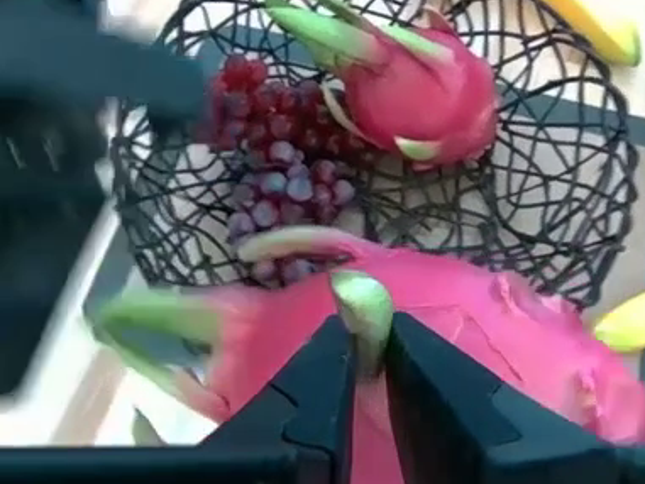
**Question:** distance the surface at (349, 198) and the surface at (539, 271)
**Answer:** approx. 14.1 cm

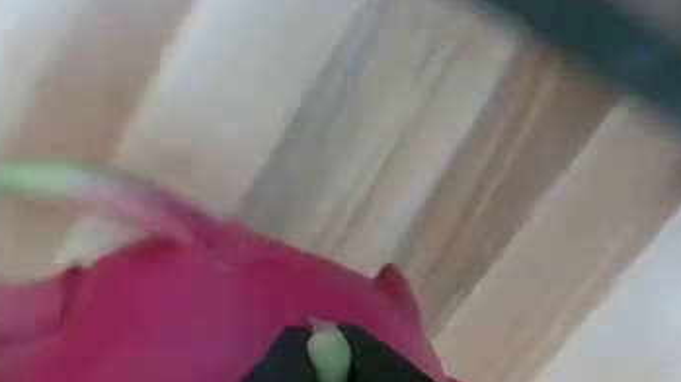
**Question:** distance the surface at (479, 312) and the surface at (348, 170)
**Answer:** approx. 7.3 cm

